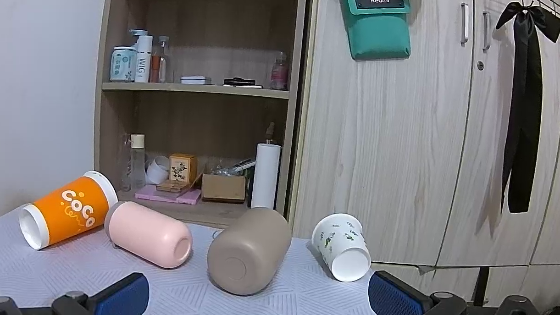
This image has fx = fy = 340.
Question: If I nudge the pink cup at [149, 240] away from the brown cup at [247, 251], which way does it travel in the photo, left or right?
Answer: left

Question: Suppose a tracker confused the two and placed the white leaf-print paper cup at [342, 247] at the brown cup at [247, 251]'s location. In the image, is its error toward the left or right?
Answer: left

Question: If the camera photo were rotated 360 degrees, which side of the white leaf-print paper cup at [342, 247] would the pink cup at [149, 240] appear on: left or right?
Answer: left

